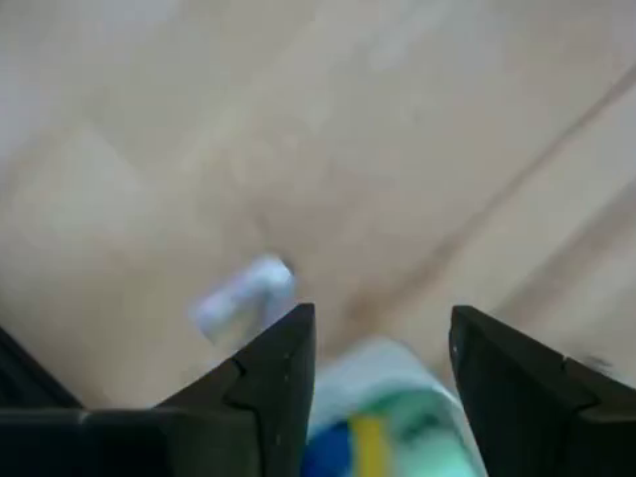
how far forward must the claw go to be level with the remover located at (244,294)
12.3 centimeters
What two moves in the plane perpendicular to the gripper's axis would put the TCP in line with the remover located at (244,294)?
left by 6.5 centimeters; down by 5.6 centimeters
